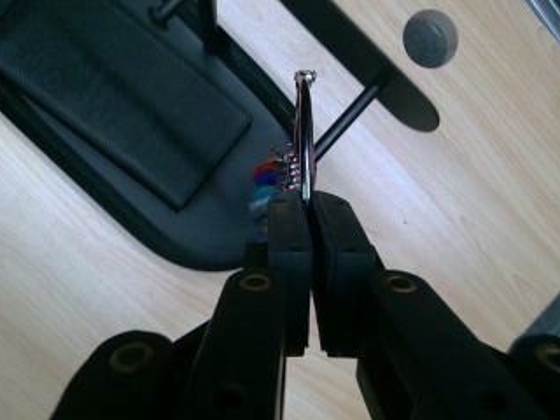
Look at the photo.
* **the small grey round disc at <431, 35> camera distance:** 33.1 centimeters
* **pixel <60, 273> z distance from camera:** 30.1 centimeters
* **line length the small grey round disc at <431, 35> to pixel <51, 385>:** 43.4 centimeters
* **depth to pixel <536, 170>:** 35.1 centimeters
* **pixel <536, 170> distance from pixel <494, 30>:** 13.2 centimeters
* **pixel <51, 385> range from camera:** 30.5 centimeters
